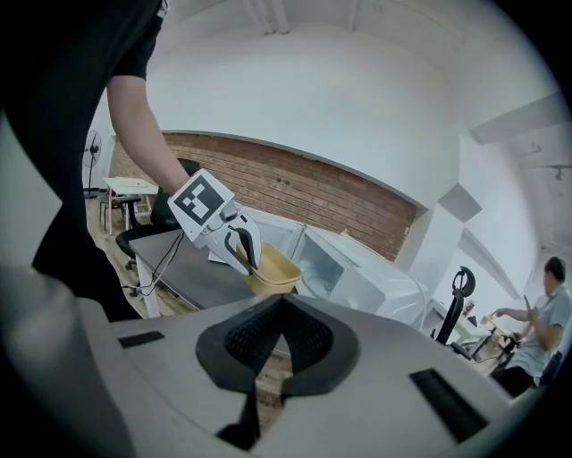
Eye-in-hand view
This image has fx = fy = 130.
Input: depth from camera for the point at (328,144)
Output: 78.6 cm.
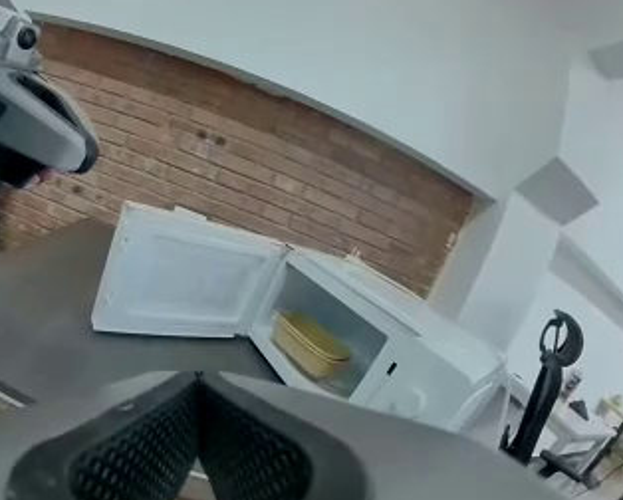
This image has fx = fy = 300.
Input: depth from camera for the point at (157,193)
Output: 95.7 cm.
